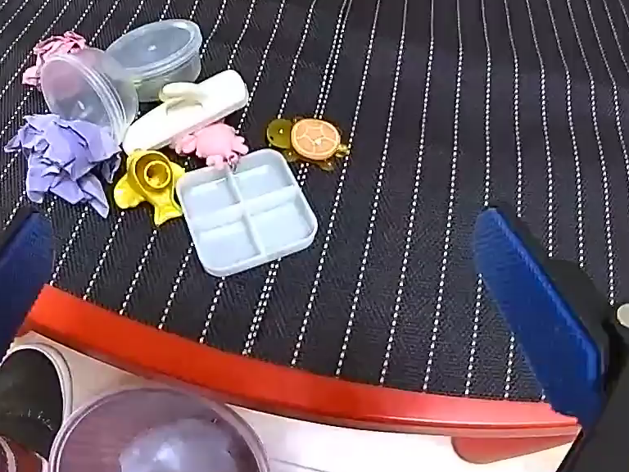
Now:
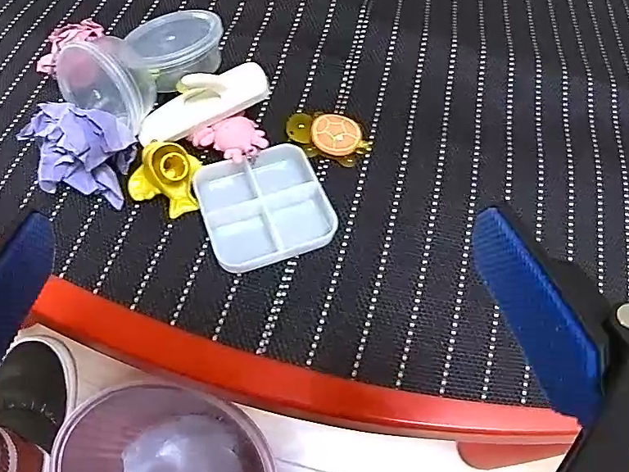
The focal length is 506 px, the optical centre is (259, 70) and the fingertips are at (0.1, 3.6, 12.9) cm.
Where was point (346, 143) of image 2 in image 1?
[325, 147]
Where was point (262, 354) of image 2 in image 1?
[249, 355]
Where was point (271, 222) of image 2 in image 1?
[253, 226]
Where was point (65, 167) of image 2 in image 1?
[51, 177]
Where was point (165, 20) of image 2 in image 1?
[147, 30]
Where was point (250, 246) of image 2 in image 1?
[233, 250]
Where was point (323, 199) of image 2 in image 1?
[303, 203]
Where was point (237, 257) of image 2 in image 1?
[221, 261]
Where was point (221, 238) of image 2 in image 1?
[205, 243]
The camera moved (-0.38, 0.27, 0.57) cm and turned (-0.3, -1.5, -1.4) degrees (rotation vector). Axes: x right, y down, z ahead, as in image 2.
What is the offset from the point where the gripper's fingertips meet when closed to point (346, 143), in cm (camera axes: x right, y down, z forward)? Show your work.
Same point in image 1: (325, 147)
Lens distortion: small
Without the rotation = (325, 147) rotated by (0.3, 1.5, 1.4) degrees = (337, 146)
Shift in x = 337 - 346 = -9 px, too small to triangulate
Estimated depth: about 25.4 cm
Right of the camera: about 4.5 cm
Down from the camera: about 3.8 cm
Offset = (right, down, depth) - fingertips = (4.5, 3.8, 25.4) - (0.1, 3.6, 12.9) = (4.4, 0.2, 12.5) cm
Between the fingers? no
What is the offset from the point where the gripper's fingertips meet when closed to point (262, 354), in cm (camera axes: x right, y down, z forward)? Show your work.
Same point in image 1: (249, 355)
Lens distortion: too large to triangulate
Estimated depth: about 19.1 cm
Right of the camera: about 0.1 cm
Down from the camera: about 12.1 cm
Offset = (right, down, depth) - fingertips = (0.1, 12.1, 19.1) - (0.1, 3.6, 12.9) = (0.0, 8.5, 6.2) cm
Between the fingers? no
